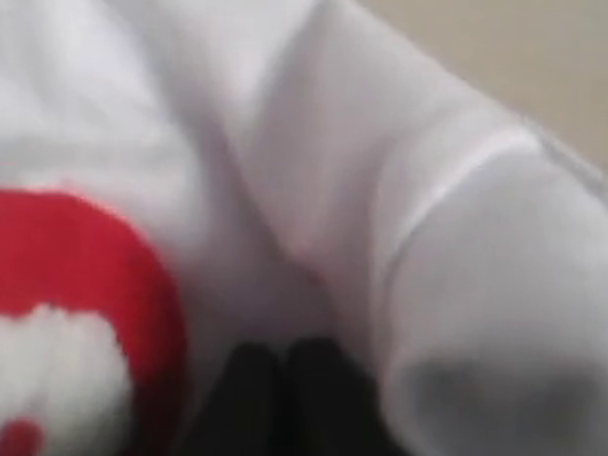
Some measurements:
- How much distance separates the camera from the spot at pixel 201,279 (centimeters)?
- 14 cm
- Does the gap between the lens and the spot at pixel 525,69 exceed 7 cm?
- Yes
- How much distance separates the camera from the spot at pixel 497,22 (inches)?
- 6 in
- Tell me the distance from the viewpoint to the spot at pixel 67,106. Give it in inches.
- 5 in
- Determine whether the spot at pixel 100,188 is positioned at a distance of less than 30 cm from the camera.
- Yes
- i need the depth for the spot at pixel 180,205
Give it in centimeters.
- 14 cm
